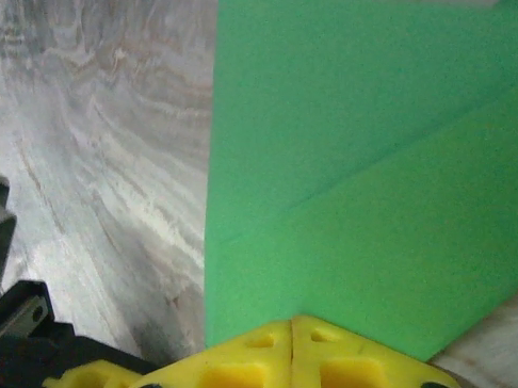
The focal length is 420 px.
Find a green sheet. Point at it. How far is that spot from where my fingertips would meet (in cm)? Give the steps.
Where the fingertips would meet: pixel (292, 339), depth ≈ 9.3 cm
Green sheet: pixel (333, 231), depth ≈ 8.1 cm
Ahead = object depth - fingertip depth = 8.1 - 9.3 = -1.2 cm
Right of the fingertips ≈ 0.8 cm
Down from the fingertips ≈ -2.6 cm
Straight-line distance = sqrt(ahead^2 + right^2 + down^2) = sqrt((-1.2)^2 + 0.8^2 + (-2.6)^2) = 3.0 cm
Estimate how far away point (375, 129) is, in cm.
7.1
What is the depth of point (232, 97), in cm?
10.1
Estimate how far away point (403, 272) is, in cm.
7.0
